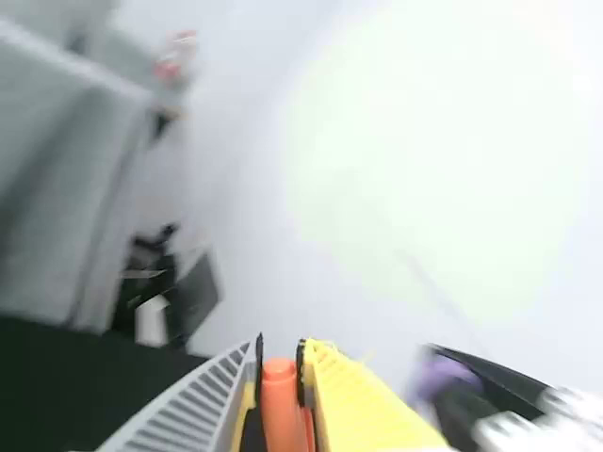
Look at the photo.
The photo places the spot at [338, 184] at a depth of 115.2 centimetres.
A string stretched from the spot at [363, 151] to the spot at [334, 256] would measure 28.9 centimetres.
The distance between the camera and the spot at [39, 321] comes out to 50.6 centimetres.
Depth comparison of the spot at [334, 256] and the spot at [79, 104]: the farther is the spot at [334, 256].
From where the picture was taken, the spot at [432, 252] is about 86.2 centimetres away.
